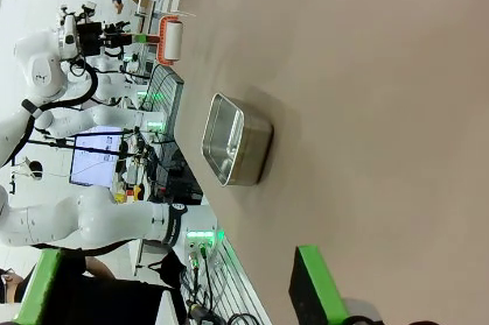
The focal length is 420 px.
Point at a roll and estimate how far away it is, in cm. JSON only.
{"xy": [172, 39], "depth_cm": 110.5}
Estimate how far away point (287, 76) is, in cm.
63.3
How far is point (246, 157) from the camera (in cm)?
63.9
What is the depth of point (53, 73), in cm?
106.2
